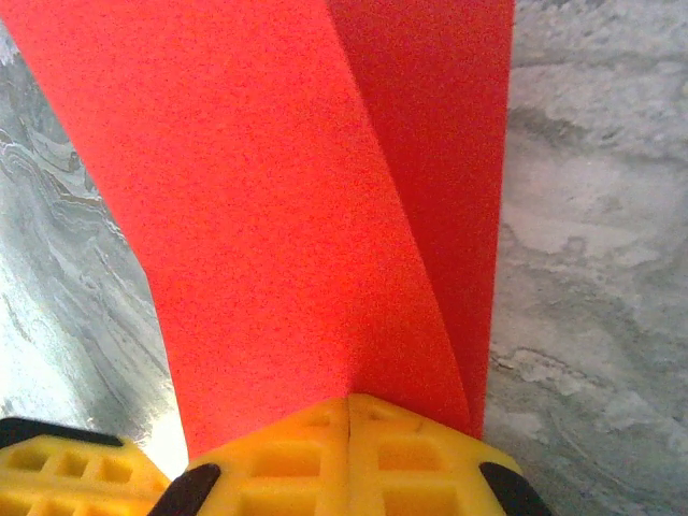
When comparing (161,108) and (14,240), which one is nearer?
(161,108)

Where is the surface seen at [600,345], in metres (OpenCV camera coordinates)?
(0.038, 0.013, 0.062)

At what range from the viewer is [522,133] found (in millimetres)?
62

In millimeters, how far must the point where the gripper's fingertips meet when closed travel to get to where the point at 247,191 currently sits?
55

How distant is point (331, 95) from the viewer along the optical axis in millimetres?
76

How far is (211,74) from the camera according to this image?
0.09 metres

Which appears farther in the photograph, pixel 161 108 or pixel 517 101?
pixel 161 108

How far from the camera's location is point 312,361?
9.7 centimetres

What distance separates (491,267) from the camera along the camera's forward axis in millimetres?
69

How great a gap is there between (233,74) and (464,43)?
0.05 m

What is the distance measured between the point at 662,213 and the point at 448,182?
3.0 centimetres

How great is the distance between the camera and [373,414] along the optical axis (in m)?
0.08

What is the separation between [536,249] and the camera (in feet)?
0.21

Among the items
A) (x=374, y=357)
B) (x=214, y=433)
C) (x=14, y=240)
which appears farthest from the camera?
(x=14, y=240)

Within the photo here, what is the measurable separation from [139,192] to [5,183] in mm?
130

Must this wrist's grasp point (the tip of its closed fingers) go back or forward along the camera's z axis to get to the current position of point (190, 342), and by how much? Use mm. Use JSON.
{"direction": "forward", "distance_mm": 30}

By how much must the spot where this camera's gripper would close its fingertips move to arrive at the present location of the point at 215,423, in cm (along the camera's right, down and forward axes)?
(-4.1, 1.5, 3.5)

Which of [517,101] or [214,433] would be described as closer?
[517,101]

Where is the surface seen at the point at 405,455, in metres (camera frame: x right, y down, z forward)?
(0.010, 0.034, 0.072)

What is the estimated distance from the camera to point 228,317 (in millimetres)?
110

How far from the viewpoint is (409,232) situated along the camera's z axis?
0.08 meters

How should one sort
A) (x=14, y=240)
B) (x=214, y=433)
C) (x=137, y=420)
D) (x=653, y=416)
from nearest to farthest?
(x=653, y=416) < (x=214, y=433) < (x=137, y=420) < (x=14, y=240)

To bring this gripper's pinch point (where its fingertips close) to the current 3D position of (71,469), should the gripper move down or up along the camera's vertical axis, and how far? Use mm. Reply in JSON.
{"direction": "down", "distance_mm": 33}

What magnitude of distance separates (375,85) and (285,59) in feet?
0.06

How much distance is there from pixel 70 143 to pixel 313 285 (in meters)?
0.12

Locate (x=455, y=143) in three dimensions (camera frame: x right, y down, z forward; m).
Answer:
(0.018, -0.019, 0.068)

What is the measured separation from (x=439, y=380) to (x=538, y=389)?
1.8cm
